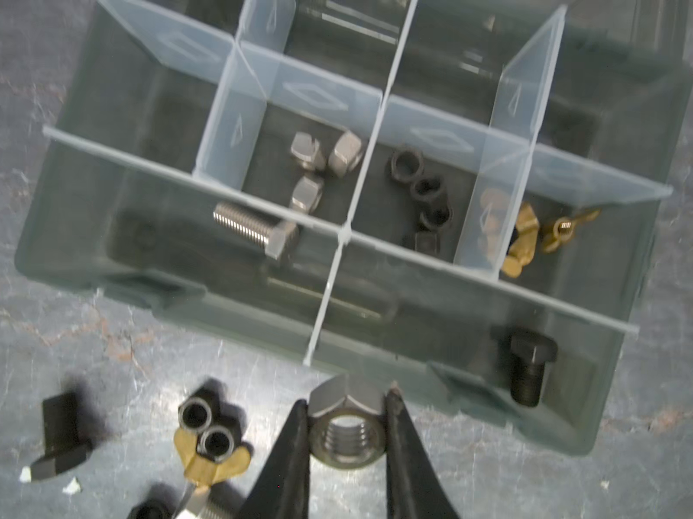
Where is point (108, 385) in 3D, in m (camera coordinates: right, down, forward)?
(-0.154, 0.076, 0.188)

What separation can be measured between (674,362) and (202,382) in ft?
1.035

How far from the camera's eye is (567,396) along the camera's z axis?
0.171 m

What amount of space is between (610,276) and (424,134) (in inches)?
4.97

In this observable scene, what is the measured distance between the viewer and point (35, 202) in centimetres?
14.0

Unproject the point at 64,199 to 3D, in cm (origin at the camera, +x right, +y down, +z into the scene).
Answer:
(-15.0, -3.0, 15.1)

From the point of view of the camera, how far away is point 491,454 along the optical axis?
0.652ft

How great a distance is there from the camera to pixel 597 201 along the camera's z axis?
7.04 inches

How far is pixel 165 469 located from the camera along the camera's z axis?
0.191 metres

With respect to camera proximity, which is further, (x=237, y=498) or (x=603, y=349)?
(x=237, y=498)

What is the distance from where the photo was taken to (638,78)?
16.9cm

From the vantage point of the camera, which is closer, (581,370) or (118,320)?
(581,370)

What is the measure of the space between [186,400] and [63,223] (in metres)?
0.116

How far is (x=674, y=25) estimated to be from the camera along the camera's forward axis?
0.199 m

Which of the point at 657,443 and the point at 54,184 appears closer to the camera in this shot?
the point at 54,184

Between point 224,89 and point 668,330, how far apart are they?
0.306 metres

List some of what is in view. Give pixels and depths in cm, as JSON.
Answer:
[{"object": "brass wing nut", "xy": [210, 467], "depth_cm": 17.9}, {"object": "organizer case", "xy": [572, 418], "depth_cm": 16.4}]

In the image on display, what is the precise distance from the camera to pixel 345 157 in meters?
0.168
